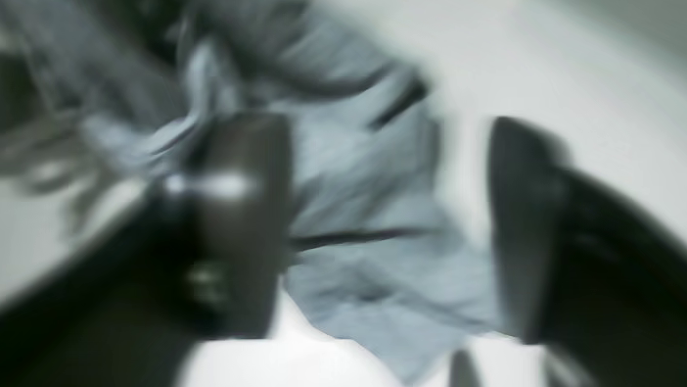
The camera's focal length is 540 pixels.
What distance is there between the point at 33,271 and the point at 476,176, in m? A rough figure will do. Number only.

0.39

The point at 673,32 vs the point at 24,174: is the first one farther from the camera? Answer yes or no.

No.

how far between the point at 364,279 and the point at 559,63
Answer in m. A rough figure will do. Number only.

0.28

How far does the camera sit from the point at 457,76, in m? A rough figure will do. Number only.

0.51

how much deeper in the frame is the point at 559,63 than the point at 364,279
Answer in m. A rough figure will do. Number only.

0.07

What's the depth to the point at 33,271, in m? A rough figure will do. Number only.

0.49

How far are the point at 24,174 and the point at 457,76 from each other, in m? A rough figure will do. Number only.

0.42

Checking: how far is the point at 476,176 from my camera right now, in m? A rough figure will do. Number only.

0.47

